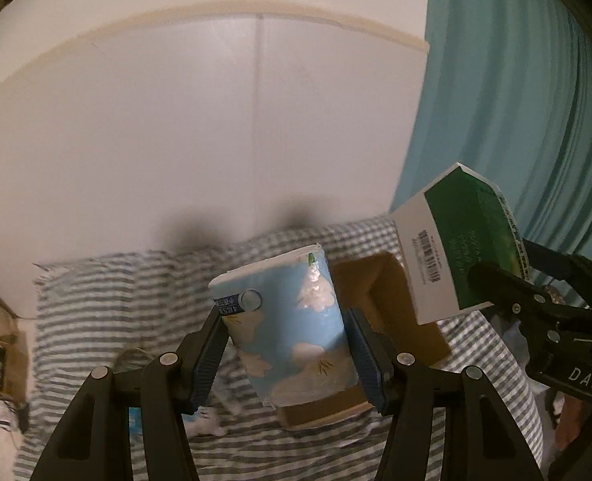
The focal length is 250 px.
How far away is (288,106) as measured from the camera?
0.353 meters

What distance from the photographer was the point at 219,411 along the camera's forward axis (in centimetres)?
28.1

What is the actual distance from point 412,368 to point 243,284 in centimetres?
6.7

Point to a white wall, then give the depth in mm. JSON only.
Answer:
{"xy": [175, 133], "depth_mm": 321}

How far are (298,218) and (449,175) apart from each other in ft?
1.301

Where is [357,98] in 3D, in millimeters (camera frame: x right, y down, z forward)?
(109, -249, 373)

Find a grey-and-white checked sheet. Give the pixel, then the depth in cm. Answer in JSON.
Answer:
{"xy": [106, 295], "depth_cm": 32.9}

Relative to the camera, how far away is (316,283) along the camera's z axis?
0.299 ft

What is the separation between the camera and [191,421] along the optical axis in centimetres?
23.2

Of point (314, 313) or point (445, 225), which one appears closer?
point (314, 313)

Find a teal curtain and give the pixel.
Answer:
(517,113)

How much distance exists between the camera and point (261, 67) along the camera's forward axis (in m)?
0.298

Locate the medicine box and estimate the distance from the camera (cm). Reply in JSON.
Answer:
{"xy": [457, 246], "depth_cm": 11.6}

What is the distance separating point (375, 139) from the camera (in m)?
0.441

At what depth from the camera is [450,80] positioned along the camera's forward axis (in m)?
0.429

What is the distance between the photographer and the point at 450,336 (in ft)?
1.154

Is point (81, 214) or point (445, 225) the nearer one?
point (445, 225)

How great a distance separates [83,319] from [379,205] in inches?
25.79

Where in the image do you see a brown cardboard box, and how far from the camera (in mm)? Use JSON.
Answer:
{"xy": [392, 319], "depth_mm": 364}

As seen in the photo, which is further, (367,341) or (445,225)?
(445,225)

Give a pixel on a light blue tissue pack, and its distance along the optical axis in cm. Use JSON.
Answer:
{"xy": [288, 323], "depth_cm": 8.9}

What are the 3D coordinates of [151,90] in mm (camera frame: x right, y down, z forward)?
(-204, -217, 263)

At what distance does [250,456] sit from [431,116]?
691 millimetres
